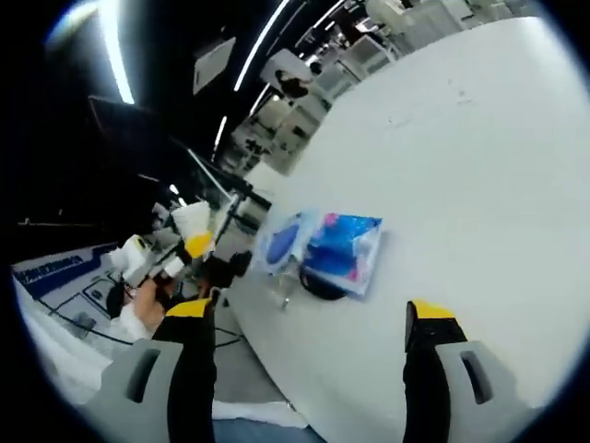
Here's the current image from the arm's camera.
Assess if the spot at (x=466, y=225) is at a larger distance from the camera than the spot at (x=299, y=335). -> No
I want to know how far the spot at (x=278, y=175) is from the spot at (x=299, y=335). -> 2109 mm
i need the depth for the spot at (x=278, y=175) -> 2250 mm
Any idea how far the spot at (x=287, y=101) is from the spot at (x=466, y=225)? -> 5212 mm
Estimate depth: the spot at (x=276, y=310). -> 362 mm
